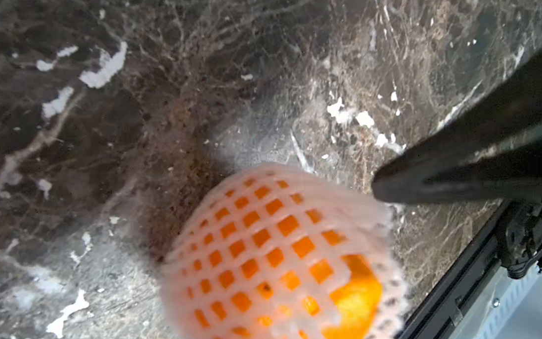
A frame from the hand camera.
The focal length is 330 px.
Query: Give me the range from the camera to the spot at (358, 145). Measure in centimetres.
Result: 20.7 cm.
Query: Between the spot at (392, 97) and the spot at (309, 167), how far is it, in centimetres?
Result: 7.6 cm.
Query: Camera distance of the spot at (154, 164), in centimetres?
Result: 14.7 cm.
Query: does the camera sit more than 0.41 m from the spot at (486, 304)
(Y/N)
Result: N.
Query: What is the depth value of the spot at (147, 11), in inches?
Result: 5.5 in.
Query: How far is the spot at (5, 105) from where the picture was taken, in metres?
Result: 0.120 m.
